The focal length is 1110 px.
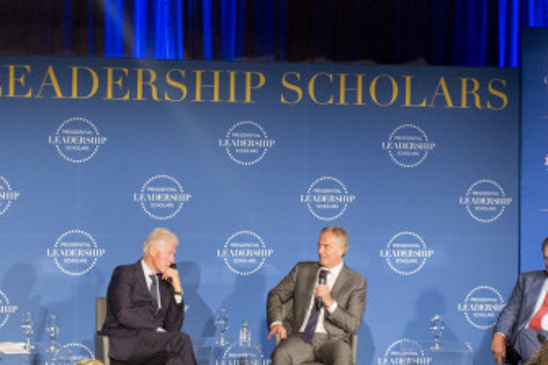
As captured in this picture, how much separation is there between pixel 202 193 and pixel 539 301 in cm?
223

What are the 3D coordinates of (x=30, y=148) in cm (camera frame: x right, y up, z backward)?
(-158, 22, -708)

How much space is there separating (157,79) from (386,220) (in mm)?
1819

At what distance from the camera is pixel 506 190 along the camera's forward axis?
777cm

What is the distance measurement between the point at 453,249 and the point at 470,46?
1.63 m

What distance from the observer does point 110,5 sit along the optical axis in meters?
7.65

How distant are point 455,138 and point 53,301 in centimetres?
295

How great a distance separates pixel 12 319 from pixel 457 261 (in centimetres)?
301

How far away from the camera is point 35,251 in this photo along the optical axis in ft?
23.1

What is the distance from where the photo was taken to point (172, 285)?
21.6 feet

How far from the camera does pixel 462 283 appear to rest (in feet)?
25.1

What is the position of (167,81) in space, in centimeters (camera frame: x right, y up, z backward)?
(-71, 67, -731)

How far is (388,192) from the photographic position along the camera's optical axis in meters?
7.60

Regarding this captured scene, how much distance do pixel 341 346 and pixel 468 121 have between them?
208 centimetres

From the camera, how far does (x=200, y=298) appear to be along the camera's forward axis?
23.9 ft

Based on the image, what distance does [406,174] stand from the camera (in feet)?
25.1

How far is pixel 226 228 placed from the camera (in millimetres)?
7340

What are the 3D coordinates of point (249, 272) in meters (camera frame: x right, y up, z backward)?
(-0.16, -0.60, -7.35)
